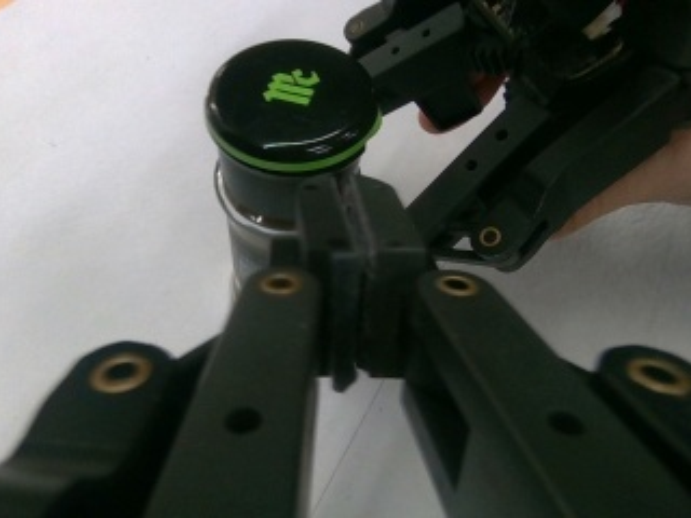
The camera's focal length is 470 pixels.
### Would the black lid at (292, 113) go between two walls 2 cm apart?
No.

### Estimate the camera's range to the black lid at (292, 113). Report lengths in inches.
4.3 in.

